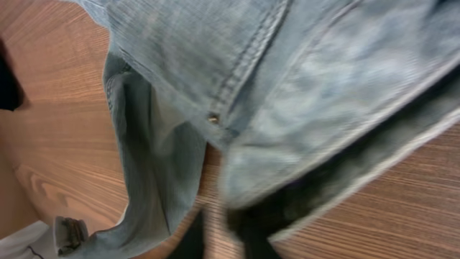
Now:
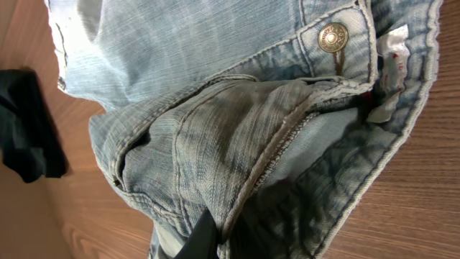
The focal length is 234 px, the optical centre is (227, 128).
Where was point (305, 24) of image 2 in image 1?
out of view
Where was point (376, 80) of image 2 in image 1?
out of view
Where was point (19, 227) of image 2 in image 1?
out of view
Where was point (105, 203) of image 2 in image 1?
[76, 142]
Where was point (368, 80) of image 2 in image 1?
out of view
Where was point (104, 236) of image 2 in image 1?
[74, 180]
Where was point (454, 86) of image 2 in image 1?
out of view
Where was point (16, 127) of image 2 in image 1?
out of view
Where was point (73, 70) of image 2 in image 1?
out of view
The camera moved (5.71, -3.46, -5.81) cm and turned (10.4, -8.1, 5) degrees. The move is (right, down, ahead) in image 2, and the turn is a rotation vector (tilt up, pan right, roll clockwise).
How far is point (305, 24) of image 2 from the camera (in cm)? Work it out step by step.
Match in image 1: out of view, so can't triangulate
Depth by eye ≈ 15.6 cm
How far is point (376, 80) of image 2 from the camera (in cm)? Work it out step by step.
Match in image 1: out of view, so can't triangulate
Depth by eye ≈ 14.1 cm
